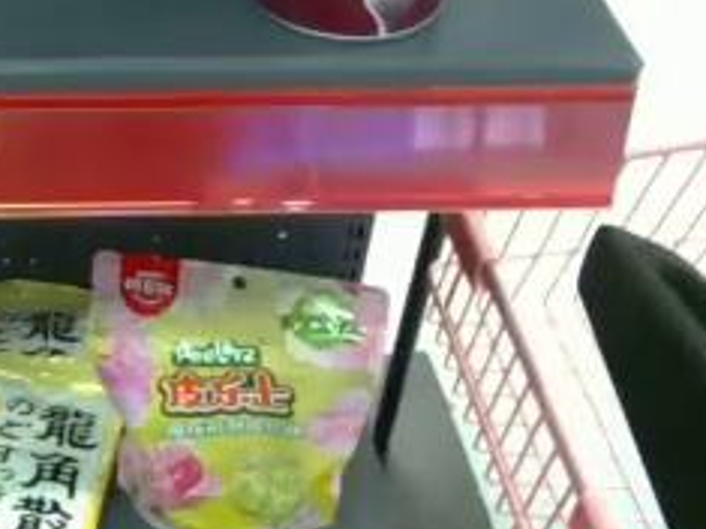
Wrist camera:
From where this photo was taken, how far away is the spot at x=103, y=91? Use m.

0.312 meters

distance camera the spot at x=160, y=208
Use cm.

33.0 centimeters

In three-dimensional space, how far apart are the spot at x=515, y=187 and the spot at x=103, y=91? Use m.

0.141 meters

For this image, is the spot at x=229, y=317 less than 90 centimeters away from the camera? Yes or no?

yes

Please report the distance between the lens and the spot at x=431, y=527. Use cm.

121.2 centimeters

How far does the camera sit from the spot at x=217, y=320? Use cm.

56.4 centimeters

